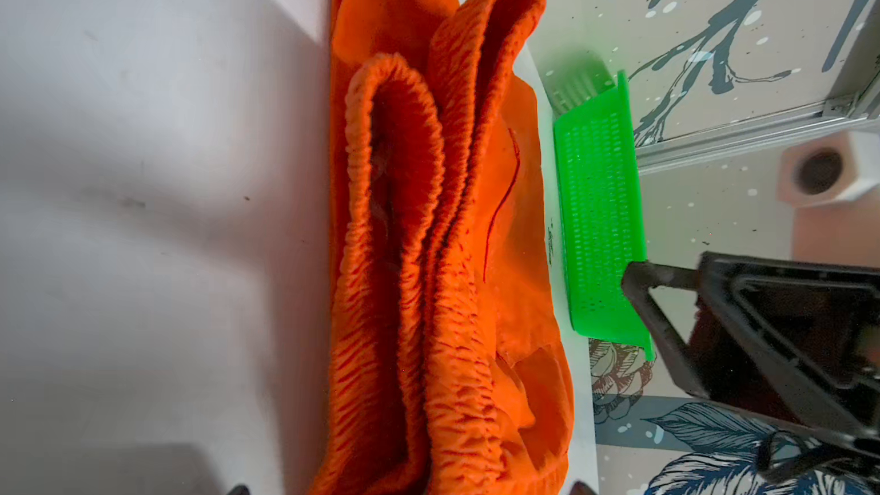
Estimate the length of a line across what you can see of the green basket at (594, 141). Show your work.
True span ≈ 31.1 cm
Opposite edges: (591, 99), (612, 341)
Span in the image = √((612 - 591)² + (341 - 99)²) = 243 px
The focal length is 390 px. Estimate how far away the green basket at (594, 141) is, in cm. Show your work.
Depth = focal length · true span / span in the image = 390 · 31.1 / 243 = 49.9 cm
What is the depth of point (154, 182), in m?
0.090
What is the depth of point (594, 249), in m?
0.525
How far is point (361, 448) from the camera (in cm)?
11.6
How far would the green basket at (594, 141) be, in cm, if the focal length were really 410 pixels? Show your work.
Depth = focal length · true span / span in the image = 410 · 31.1 / 243 = 52.5 cm
